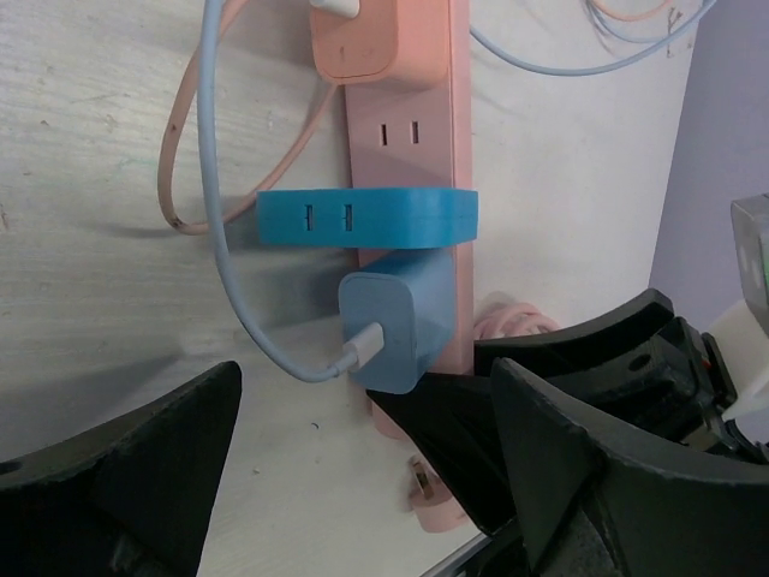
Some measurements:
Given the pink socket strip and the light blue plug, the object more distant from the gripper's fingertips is the pink socket strip.
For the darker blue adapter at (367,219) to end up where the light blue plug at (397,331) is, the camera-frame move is 8 millimeters to the right, 32 millimeters down and 23 millimeters forward.
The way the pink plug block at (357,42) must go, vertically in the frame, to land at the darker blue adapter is down.
